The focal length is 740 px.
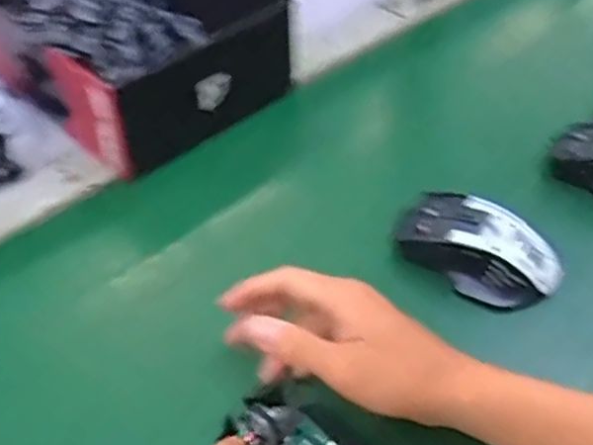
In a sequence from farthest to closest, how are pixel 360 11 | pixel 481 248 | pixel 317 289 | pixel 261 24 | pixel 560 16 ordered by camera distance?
pixel 560 16 → pixel 360 11 → pixel 261 24 → pixel 481 248 → pixel 317 289

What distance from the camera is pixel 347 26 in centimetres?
77.0

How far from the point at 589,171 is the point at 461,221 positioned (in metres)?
0.13

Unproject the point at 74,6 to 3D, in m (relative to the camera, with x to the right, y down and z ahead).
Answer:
(-0.205, -0.200, 0.700)

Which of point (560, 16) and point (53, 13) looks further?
point (560, 16)

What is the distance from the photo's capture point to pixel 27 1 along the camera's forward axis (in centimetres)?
68.2

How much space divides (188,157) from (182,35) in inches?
5.23

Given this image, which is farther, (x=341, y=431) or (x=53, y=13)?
(x=53, y=13)

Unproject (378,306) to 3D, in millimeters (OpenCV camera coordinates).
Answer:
(46, 47, 419)

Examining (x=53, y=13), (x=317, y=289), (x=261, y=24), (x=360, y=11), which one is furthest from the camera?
(x=360, y=11)

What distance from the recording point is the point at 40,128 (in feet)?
2.08

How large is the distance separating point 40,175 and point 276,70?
21.2 centimetres

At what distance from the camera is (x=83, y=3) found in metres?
0.70

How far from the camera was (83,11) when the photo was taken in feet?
2.30

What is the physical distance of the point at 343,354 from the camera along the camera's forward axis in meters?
0.40

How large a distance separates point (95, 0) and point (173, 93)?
5.76 inches

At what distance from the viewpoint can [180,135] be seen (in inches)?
25.91

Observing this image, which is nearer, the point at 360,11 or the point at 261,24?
the point at 261,24

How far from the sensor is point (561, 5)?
137.8cm

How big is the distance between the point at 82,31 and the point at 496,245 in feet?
1.40

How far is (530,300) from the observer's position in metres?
0.50

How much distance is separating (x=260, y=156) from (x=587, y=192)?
0.28 meters

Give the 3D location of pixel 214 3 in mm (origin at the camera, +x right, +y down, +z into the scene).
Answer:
(-80, -217, 741)
